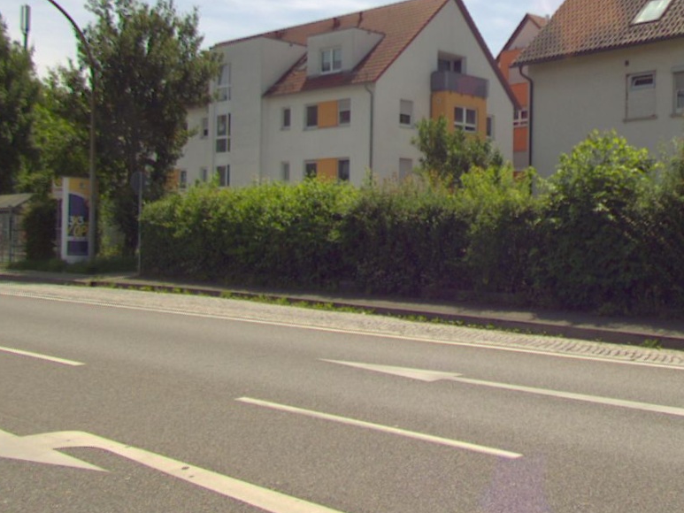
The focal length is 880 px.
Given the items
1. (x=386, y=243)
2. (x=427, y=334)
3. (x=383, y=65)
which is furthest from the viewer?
(x=383, y=65)

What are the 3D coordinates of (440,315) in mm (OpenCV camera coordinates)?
(1567, 906, 13927)

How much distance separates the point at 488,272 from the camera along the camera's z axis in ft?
49.7

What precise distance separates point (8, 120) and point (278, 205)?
23754mm

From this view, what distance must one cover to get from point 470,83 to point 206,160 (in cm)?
1594

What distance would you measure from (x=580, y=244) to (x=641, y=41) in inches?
664

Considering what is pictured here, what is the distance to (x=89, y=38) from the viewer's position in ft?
101

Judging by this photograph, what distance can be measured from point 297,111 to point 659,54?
22.1m

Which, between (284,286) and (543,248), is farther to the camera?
(284,286)

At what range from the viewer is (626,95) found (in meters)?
28.5

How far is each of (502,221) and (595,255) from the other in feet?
7.13

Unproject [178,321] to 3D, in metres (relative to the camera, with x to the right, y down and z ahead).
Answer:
(-2.54, 0.99, 14.47)

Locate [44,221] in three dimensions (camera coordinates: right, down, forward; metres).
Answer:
(-10.58, -1.25, 33.25)

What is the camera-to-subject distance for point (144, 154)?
3262 cm

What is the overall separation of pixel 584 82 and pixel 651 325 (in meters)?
20.2

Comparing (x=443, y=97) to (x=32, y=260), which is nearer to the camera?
(x=32, y=260)

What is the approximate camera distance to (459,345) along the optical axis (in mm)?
10772

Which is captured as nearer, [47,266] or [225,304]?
[225,304]

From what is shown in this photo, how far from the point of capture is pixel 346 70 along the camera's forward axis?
143 feet

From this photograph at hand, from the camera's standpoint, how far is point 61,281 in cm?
2645

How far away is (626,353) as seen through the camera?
1005cm

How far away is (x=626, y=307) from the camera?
495 inches

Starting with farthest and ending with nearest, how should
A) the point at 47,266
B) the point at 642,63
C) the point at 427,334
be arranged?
the point at 47,266 > the point at 642,63 > the point at 427,334
